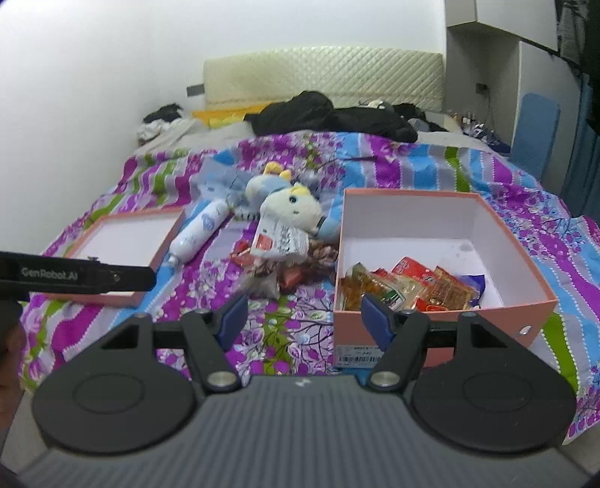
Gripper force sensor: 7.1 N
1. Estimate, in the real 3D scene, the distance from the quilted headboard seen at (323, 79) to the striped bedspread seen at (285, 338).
Around 1918 mm
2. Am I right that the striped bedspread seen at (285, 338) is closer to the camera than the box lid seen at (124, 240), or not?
Yes
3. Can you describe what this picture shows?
A black two-fingered gripper is held in front of a bed with a bright purple, blue and green cover, on which an open box of packets, its lid, some plush toys and other items are lying.
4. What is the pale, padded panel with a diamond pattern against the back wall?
It is the headboard of the bed.
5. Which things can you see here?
There is a bed with a patterned cover, a pink open box holding colourful packets, a box lid, plush toys, a white bottle-like cylinder, a pile of dark cloth and a black gripper.
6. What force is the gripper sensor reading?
7.1 N
